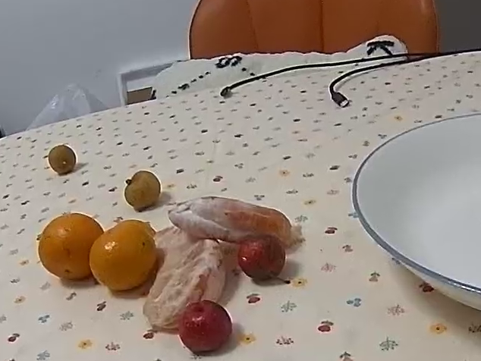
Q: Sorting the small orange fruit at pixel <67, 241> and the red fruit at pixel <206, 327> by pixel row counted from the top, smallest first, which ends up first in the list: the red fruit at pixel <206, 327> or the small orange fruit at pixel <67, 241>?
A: The small orange fruit
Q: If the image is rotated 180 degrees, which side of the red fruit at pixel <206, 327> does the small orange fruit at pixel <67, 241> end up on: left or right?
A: Right
